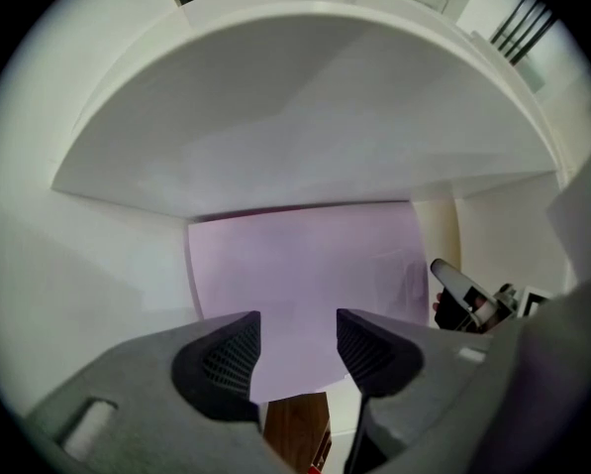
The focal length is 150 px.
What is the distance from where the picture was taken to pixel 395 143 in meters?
0.063

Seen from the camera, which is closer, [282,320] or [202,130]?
[202,130]

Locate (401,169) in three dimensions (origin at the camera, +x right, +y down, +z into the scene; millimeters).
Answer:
(80, -52, 94)

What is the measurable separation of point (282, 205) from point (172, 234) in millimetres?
116

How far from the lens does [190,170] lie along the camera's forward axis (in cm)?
6.3

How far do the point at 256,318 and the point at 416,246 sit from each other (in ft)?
0.799

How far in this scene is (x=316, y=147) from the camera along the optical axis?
6.6 centimetres

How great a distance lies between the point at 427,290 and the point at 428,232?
182 millimetres

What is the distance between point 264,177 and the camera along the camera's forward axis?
0.300 feet

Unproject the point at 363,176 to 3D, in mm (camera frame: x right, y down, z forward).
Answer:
(53, -48, 105)

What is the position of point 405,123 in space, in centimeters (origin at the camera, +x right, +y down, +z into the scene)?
(4.8, -5.1, 4.7)

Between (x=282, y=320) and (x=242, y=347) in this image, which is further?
(x=282, y=320)

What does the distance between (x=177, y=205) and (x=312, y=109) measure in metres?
0.120

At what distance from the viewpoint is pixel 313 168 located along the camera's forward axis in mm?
87

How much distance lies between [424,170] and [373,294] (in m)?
0.167

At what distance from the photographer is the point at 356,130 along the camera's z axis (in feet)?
0.179

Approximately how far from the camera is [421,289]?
0.626 ft

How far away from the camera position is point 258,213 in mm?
175

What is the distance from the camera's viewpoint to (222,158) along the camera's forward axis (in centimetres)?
6.2

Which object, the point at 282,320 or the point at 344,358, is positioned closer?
the point at 344,358

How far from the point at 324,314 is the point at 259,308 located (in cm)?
8.5

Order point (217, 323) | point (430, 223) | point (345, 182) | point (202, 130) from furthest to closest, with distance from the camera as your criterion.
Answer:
point (430, 223) > point (345, 182) > point (217, 323) > point (202, 130)

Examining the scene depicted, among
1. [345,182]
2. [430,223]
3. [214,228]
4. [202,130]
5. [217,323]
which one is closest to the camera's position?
[202,130]
